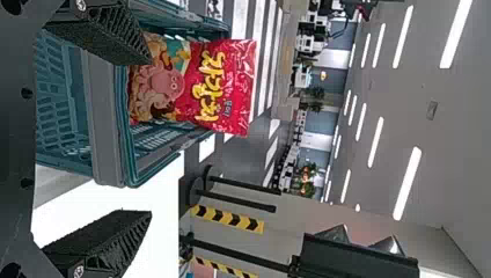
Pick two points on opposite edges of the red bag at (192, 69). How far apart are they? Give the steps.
Physical size: about 13.7 cm
Edges: (187, 119), (195, 43)
Size in the image = sqrt((195 - 187)^2 + (119 - 43)^2) = 76 px
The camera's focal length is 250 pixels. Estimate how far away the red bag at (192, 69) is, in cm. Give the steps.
Distance = focal length * physical size / size in the image = 250 * 13.7 / 76 = 45.1 cm
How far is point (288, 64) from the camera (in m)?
7.171
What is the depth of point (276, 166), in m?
9.763
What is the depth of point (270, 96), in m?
6.085
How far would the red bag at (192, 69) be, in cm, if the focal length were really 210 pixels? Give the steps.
Distance = focal length * physical size / size in the image = 210 * 13.7 / 76 = 37.9 cm
